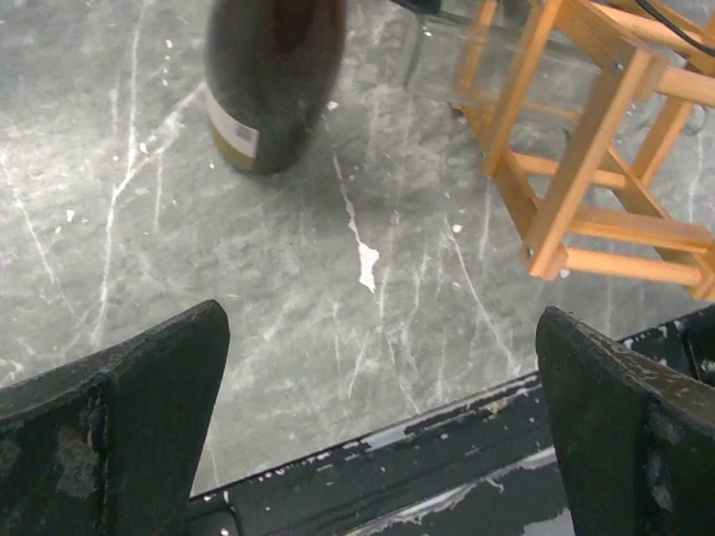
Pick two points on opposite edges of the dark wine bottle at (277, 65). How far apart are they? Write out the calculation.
Physical size ≈ 6.6 cm
Edges: (207, 46), (334, 81)
Size in the image = sqrt((334 - 207)^2 + (81 - 46)^2) = 132 px
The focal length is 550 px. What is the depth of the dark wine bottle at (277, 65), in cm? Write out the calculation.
Distance from the camera = focal length * physical size / size in the image = 550 * 6.6 / 132 = 27.5 cm
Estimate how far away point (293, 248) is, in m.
0.42
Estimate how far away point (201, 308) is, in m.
0.13
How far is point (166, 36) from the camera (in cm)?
41.1
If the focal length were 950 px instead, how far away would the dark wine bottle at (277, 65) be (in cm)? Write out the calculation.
Distance from the camera = focal length * physical size / size in the image = 950 * 6.6 / 132 = 47.5 cm
